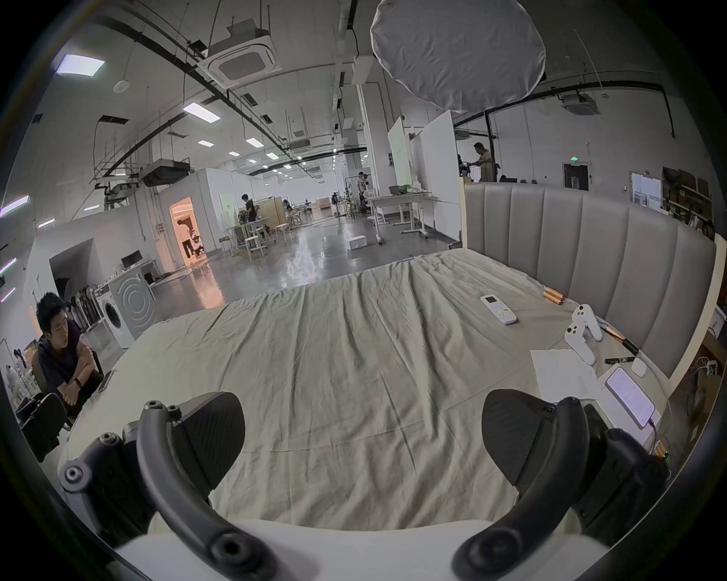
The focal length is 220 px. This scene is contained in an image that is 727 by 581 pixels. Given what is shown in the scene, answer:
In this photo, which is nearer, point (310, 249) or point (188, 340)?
point (188, 340)

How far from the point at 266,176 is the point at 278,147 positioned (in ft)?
3.957

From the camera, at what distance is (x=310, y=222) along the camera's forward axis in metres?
6.373

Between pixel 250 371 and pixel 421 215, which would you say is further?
pixel 421 215

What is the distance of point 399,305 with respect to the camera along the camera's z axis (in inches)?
26.77

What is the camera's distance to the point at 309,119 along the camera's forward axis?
5.630 meters

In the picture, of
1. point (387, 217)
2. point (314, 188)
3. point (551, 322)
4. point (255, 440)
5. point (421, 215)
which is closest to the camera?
point (255, 440)

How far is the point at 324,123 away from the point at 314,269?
249.45 inches

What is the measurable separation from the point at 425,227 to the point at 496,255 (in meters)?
3.166

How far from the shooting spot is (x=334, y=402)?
1.280 ft

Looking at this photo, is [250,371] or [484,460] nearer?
[484,460]

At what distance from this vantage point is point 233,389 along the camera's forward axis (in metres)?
0.437

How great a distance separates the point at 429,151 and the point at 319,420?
3591 mm

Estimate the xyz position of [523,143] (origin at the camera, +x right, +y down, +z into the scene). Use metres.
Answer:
(5.352, -4.938, 4.726)

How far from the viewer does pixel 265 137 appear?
572.3cm

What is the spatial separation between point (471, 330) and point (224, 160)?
8.536 metres

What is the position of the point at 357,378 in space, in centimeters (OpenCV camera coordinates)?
(-1.3, 19.0, 44.1)

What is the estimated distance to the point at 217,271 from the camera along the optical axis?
4002 mm

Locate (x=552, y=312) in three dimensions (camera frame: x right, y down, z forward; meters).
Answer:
(0.558, 0.065, 0.472)

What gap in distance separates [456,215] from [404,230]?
149.4cm

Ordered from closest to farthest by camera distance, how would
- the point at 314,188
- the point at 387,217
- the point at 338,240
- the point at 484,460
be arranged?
the point at 484,460 < the point at 338,240 < the point at 387,217 < the point at 314,188

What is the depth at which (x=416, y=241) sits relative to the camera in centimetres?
314.5

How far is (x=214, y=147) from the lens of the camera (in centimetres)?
496.1
